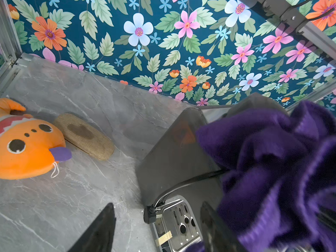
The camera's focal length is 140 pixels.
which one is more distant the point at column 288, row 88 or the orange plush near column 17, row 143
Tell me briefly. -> the point at column 288, row 88
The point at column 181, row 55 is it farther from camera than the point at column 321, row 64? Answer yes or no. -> no
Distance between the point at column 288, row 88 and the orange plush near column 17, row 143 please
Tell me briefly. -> Close to 37 inches.
